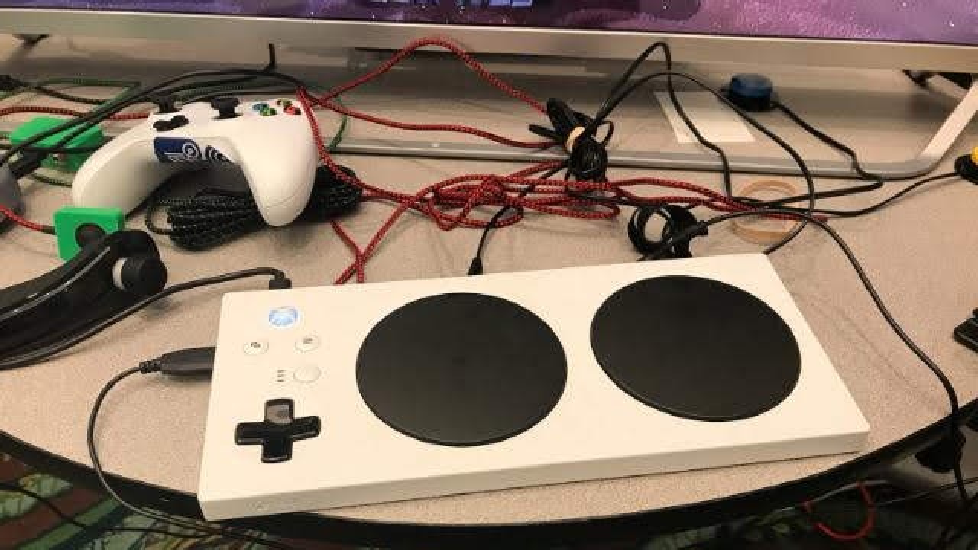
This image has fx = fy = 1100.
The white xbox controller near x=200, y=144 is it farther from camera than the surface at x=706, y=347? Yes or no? Yes
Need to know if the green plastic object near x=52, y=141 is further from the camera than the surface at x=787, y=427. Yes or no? Yes
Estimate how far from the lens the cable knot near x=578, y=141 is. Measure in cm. Roughly 70.2 centimetres from the viewpoint.
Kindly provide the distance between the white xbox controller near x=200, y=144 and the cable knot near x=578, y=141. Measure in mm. ~233 millimetres
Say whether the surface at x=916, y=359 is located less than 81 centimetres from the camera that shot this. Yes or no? Yes
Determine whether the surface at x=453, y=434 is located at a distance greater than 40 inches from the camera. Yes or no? No
